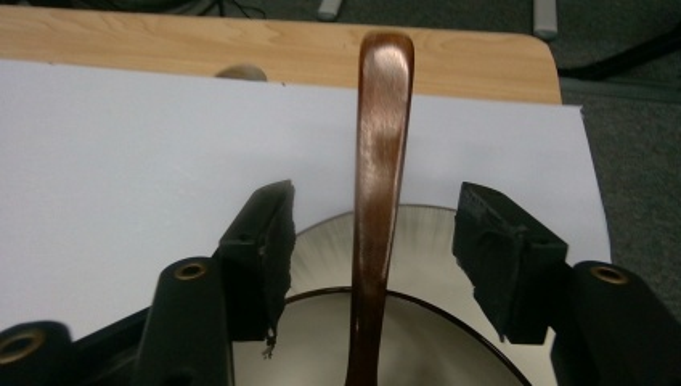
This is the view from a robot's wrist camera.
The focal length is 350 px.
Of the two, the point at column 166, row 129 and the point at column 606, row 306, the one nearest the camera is the point at column 606, row 306.
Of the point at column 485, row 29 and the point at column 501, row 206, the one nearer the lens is the point at column 501, row 206.
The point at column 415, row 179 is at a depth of 21 centimeters.
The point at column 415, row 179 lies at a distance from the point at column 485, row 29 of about 126 centimeters.
